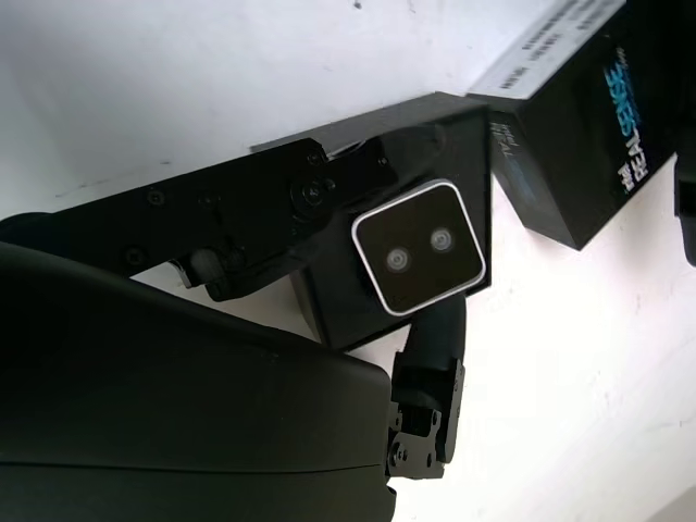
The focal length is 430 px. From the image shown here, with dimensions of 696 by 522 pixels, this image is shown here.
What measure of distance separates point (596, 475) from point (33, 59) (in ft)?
1.829

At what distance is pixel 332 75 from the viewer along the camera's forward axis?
0.562 ft

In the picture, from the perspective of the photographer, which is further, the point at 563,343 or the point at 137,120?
the point at 563,343

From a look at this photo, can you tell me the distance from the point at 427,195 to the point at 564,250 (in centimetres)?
16.1

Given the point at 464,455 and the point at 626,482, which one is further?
the point at 626,482

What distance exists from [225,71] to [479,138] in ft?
0.323

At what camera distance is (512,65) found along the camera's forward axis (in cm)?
18.8

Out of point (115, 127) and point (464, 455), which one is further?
point (464, 455)

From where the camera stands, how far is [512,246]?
25.4 cm

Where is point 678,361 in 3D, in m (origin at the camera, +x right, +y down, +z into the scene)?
(0.317, 0.099, 0.418)

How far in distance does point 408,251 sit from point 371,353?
9.8 centimetres

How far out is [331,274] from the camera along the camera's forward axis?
16.3 centimetres

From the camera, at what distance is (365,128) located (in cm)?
16.0

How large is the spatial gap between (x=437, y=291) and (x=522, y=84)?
0.305 ft

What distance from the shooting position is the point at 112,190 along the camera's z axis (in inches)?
6.16

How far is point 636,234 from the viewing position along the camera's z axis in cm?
30.3

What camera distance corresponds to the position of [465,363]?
281mm

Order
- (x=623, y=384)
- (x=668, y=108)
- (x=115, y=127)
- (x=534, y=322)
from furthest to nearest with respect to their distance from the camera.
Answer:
(x=623, y=384) > (x=534, y=322) > (x=668, y=108) > (x=115, y=127)

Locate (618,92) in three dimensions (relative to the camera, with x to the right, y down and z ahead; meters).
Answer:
(0.114, -0.074, 0.185)

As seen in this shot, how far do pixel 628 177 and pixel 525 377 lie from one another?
0.548 ft

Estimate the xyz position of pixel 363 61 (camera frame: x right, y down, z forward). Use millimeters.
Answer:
(3, -82, 174)

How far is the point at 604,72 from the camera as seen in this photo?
0.177 m

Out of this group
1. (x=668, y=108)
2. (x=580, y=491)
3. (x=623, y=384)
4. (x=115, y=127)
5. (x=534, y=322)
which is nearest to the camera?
(x=115, y=127)
